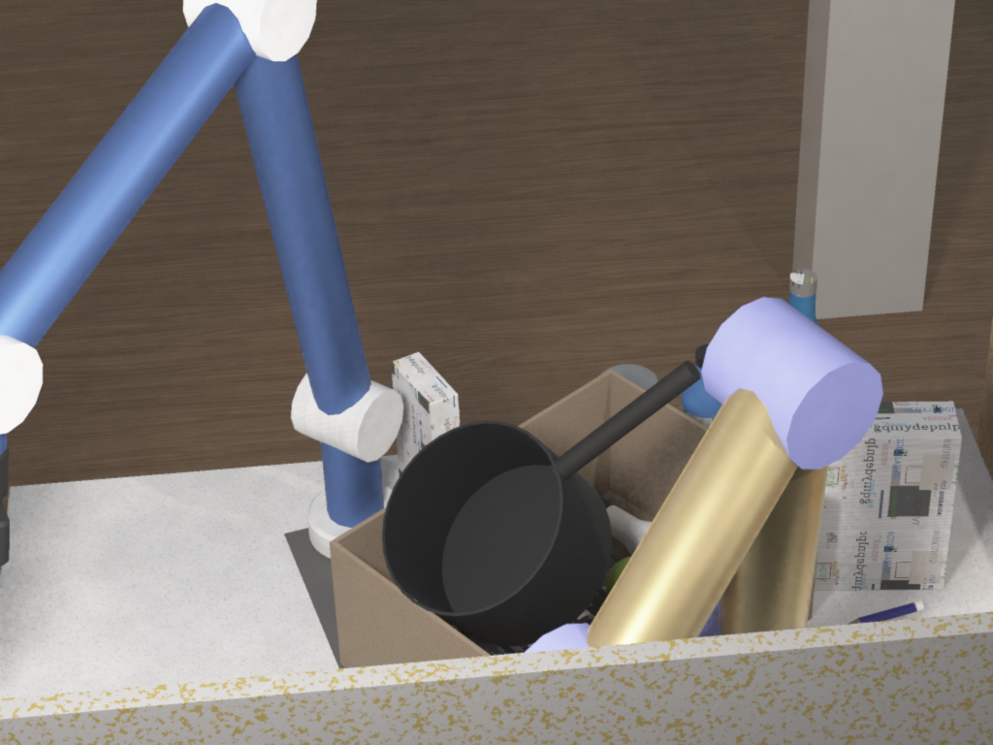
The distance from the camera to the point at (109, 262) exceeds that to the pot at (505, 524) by 6.5 feet.
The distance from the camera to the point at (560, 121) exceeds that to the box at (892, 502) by 7.5 feet.
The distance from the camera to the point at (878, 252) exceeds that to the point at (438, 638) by 6.0 feet.
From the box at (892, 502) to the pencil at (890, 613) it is 0.4 feet.
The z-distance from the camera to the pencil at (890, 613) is 8.0 feet.
